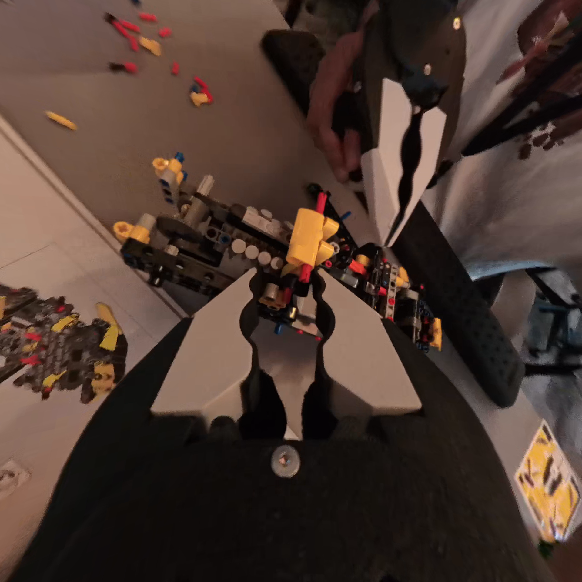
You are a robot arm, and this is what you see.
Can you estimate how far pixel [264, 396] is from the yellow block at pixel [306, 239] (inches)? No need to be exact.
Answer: My estimate is 6 in.
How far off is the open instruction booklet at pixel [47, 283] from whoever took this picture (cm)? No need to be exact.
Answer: I'd estimate 17 cm.
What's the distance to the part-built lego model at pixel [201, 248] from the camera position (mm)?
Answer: Maybe 139 mm.
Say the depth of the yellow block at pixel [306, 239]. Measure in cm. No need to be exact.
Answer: I'd estimate 13 cm.
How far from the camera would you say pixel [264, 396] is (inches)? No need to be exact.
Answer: 8 in from the camera.
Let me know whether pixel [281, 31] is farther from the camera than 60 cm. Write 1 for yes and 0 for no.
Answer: 0
